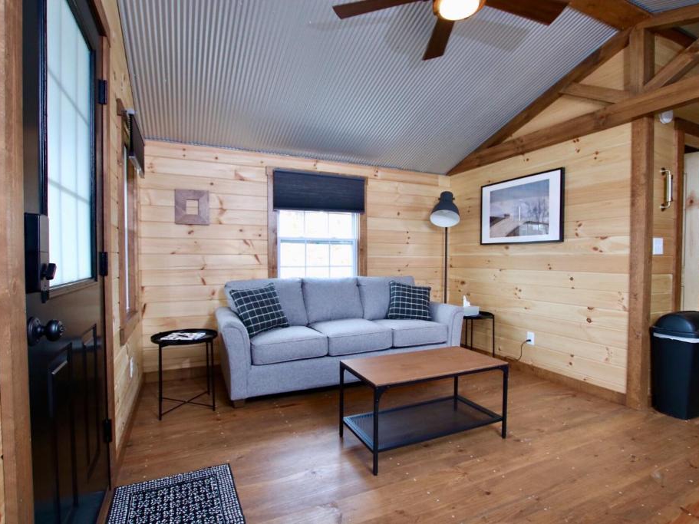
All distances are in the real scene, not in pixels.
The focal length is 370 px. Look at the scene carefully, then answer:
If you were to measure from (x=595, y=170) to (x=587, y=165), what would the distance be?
9 cm

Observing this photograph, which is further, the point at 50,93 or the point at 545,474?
the point at 545,474

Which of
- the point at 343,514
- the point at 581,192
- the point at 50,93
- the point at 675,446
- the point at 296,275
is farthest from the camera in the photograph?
the point at 296,275

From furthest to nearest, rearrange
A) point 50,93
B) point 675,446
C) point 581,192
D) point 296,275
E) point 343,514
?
point 296,275
point 581,192
point 675,446
point 343,514
point 50,93

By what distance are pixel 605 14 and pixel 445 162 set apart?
6.47ft

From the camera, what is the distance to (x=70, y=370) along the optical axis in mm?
1240

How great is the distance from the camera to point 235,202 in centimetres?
371

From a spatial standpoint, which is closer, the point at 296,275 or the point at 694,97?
the point at 694,97

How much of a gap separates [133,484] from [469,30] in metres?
3.46

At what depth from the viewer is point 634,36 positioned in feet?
9.25

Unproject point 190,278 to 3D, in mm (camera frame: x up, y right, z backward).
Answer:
(-154, -1509, -3563)

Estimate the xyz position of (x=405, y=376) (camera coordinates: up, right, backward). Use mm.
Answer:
(-657, 322, -2137)

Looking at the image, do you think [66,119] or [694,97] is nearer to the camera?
[66,119]

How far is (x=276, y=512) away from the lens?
168cm

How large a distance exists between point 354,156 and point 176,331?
2491mm

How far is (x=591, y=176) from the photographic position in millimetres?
3082

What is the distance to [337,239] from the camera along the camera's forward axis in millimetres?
4213

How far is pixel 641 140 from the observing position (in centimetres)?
274

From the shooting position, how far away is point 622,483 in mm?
1865

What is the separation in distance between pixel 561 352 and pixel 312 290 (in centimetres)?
236

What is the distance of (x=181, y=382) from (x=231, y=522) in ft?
6.65

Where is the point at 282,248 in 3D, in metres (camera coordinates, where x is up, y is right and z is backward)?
(0.15, -0.71, -3.97)

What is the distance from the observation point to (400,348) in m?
3.34
